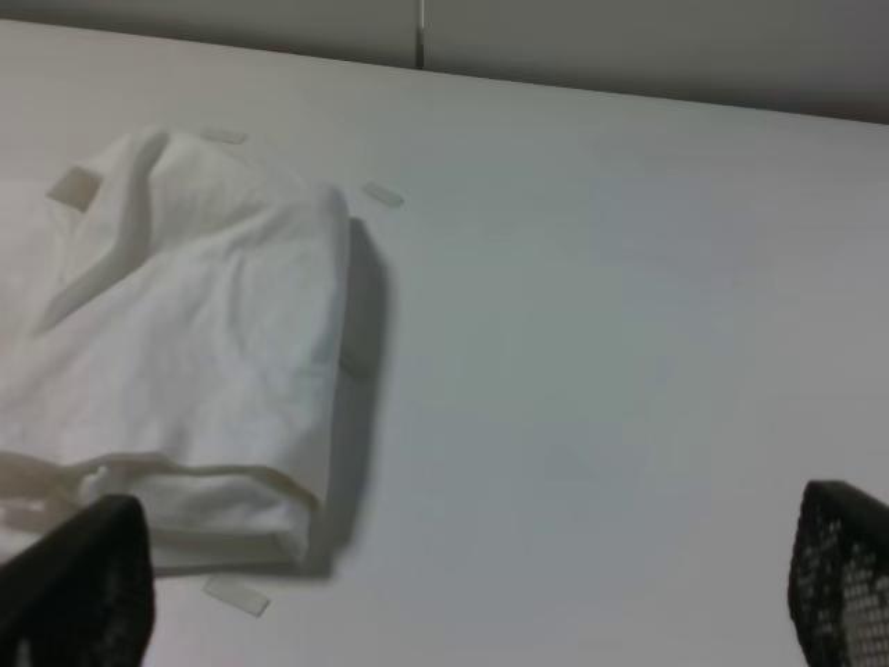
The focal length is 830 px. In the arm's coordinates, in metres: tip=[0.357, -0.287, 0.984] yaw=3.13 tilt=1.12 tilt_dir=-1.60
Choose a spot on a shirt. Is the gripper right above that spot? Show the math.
Shirt: at (182, 320)
Spot straight below the gripper: below the image
Error right in the image ≈ -0.118 m
Error up in the image ≈ 0.211 m
Image right, in the arm's axes = (cos(yaw), sin(yaw)) = (cos(3.13), sin(3.13)) = (-1.000, 0.012)
Image up, in the arm's axes = (-sin(yaw), cos(yaw)) = (-0.012, -1.000)
Move = error right × image right + error up × image up = -0.118 × (-1.000, 0.012) + 0.211 × (-0.012, -1.000) = (0.115, -0.212) m
Target = tip + move = (0.357, -0.287) + (0.115, -0.212) = (0.472, -0.499) m
Distance to move = √(0.115² + (-0.212)²) = 0.241 m
Lined up (within 0.02 m)? 0.241 ≥ 0.02, so no
